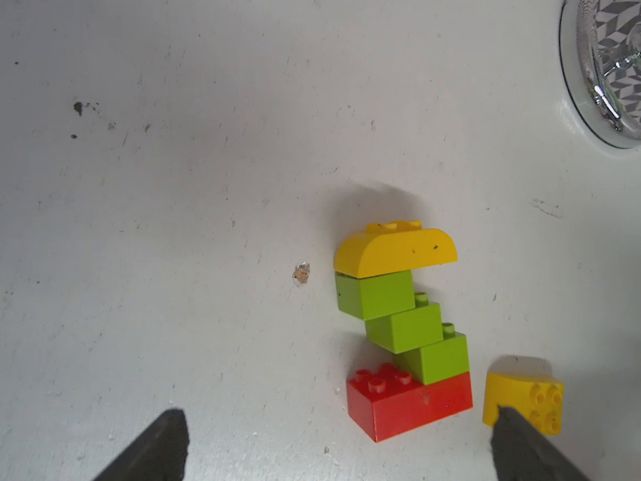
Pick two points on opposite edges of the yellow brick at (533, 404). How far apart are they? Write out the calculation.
Actual size ≈ 5.3 cm
Opposite edges: (485, 401), (561, 407)
Size in pixels = √((561 − 485)² + (407 − 401)²) = 76 px
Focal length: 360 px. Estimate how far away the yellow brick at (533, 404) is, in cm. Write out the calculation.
Depth = focal length × actual size / size in pixels = 360 × 5.3 / 76 = 25.1 cm
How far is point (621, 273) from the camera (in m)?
0.32
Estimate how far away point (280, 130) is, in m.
0.21
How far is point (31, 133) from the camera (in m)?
0.16
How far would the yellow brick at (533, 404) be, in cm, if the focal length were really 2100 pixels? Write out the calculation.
Depth = focal length × actual size / size in pixels = 2100 × 5.3 / 76 = 146.4 cm
